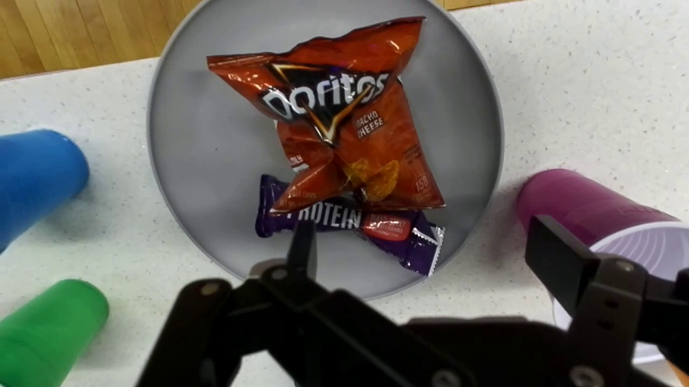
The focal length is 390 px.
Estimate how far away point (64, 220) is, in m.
0.350
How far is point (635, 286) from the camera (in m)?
0.102
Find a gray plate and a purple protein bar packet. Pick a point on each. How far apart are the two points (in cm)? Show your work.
Gray plate: pixel (213, 143), depth: about 30.9 cm
Purple protein bar packet: pixel (405, 235), depth: about 30.1 cm
Gap across the image: about 16.6 cm
Depth gap = 30.9 - 30.1 = 0.8 cm
Straight-line distance = sqrt(gap across the image^2 + depth gap^2) = sqrt(16.6^2 + 0.8^2) = 16.6 cm
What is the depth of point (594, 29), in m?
0.264
